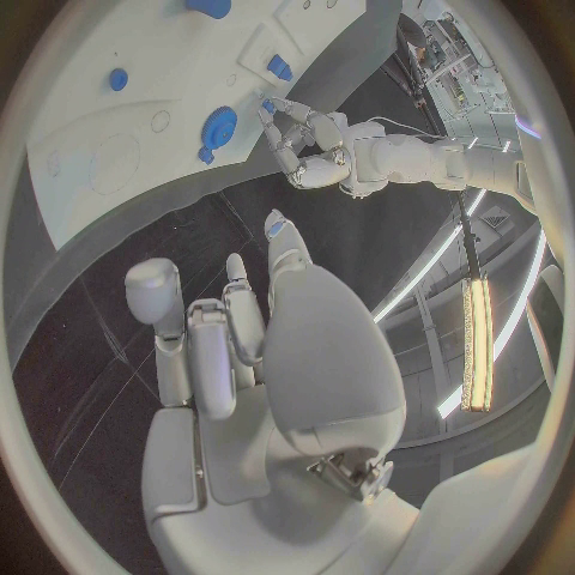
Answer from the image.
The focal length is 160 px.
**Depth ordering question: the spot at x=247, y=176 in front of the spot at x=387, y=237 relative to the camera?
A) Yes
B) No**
A

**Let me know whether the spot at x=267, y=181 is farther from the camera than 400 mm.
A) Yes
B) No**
A

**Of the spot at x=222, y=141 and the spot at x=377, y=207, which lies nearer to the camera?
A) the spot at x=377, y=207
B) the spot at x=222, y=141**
B

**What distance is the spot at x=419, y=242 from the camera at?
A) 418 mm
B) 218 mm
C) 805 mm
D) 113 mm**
C

